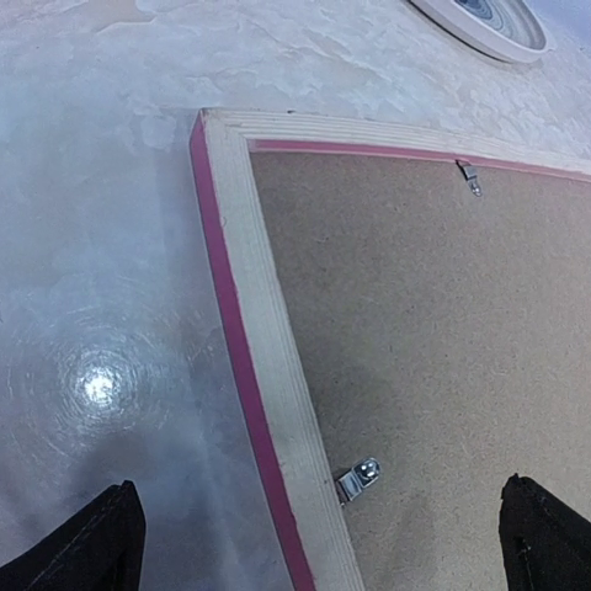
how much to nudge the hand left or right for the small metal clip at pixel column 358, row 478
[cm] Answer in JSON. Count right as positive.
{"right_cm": 1.3}
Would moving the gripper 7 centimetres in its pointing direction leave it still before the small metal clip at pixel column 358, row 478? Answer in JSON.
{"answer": false}
